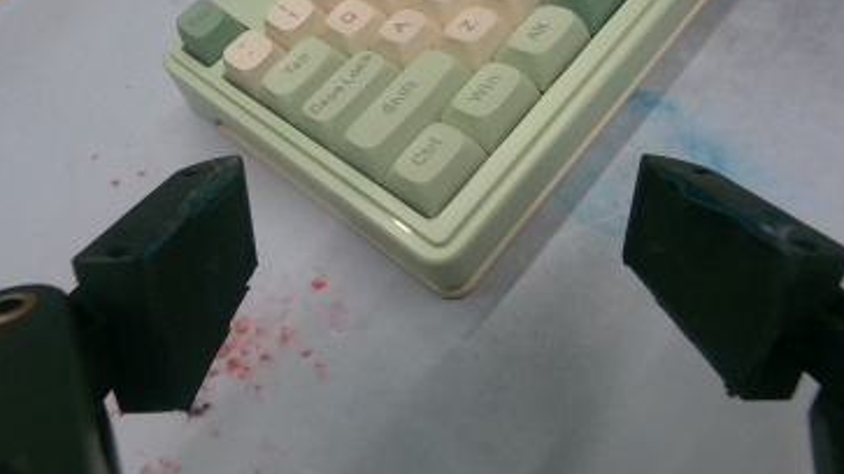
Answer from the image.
the keyboard at pixel (419,68) distance from viewpoint: 142mm
the Ctrl key at pixel (440,161) aperture needed: 22mm
